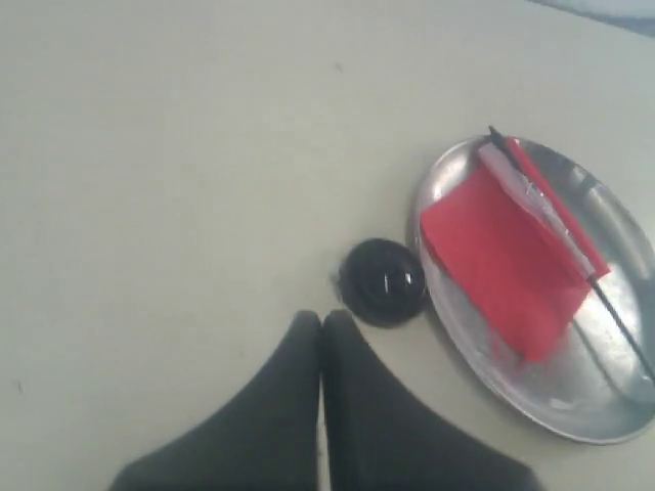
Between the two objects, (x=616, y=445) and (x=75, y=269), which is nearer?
(x=75, y=269)

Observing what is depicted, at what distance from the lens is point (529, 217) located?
44.0 cm

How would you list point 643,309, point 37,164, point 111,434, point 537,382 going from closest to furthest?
point 111,434
point 37,164
point 537,382
point 643,309

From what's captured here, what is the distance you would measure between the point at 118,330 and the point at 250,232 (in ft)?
0.334

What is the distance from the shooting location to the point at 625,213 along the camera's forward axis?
1.584ft

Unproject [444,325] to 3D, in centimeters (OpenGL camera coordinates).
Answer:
(8.2, -7.1, -34.7)

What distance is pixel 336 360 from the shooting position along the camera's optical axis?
0.091 m

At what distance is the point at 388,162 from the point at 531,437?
0.751 ft

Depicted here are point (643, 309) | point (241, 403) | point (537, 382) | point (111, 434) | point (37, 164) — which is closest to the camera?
point (241, 403)

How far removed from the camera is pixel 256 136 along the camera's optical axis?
15.00 inches

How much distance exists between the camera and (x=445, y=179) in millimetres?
427

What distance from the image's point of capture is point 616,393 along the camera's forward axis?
1.277 ft

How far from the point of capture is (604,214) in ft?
1.572

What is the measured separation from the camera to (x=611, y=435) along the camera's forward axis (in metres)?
0.350

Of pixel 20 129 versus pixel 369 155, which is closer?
pixel 20 129

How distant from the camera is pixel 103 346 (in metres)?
0.269

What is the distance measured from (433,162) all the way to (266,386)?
1.267 ft

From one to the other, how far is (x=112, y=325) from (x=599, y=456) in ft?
1.124

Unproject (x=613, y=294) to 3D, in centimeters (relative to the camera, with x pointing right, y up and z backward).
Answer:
(25.3, -6.3, -44.7)

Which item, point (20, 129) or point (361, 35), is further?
point (361, 35)

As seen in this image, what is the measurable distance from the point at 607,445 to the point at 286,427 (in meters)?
0.364

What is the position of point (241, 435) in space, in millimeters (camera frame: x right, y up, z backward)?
(-11, -27, -65)

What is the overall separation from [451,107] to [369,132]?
4.34 inches
